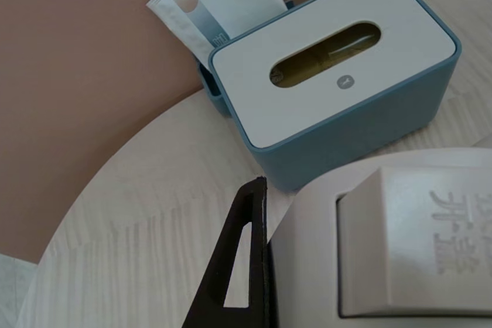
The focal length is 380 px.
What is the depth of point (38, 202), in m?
0.54
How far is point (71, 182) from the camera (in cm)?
52.0
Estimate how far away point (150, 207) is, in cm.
39.5
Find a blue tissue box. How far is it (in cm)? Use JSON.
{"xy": [333, 89], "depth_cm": 29.0}
